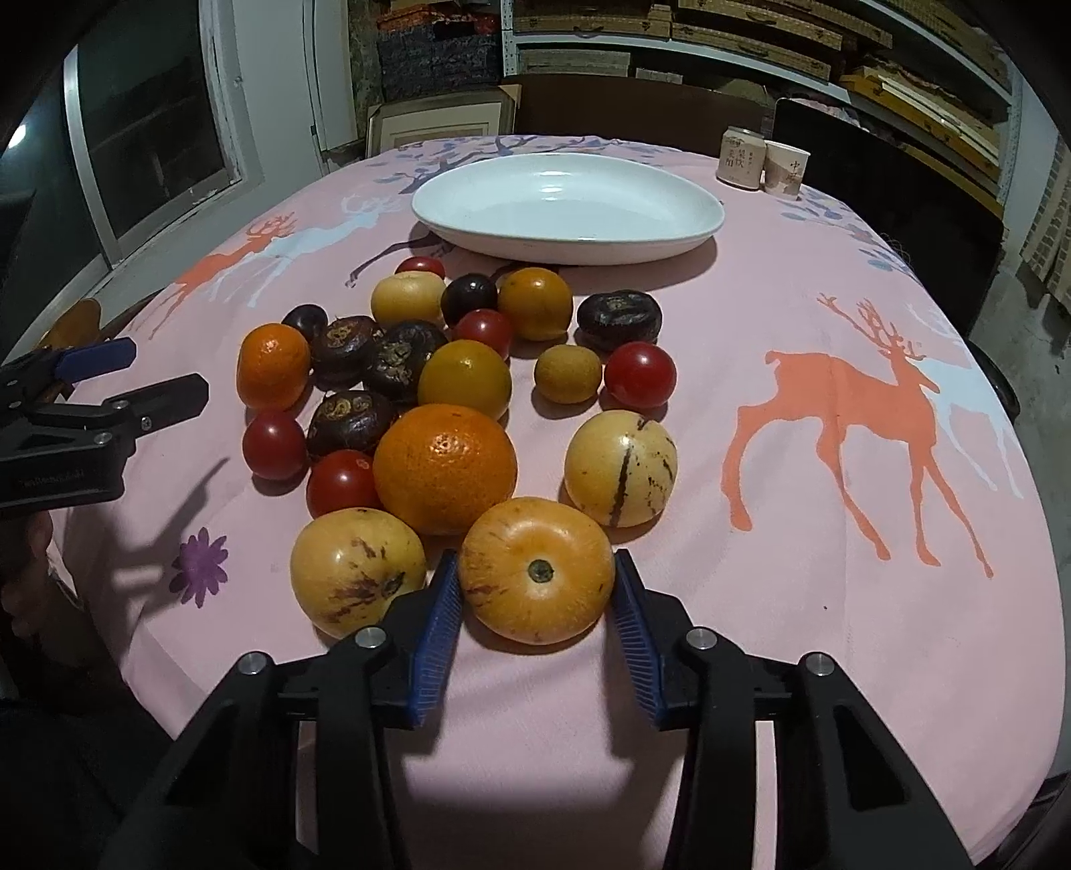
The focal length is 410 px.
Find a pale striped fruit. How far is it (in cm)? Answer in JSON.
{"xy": [621, 467], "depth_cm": 12.7}
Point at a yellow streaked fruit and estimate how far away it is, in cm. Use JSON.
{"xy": [359, 571], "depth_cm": 9.8}
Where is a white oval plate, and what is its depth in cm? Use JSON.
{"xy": [569, 208], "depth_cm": 32.0}
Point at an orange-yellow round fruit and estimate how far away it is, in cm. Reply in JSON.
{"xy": [536, 569], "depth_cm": 10.4}
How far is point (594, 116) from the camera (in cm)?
104.1
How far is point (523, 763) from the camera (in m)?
0.09
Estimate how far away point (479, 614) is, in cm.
10.7
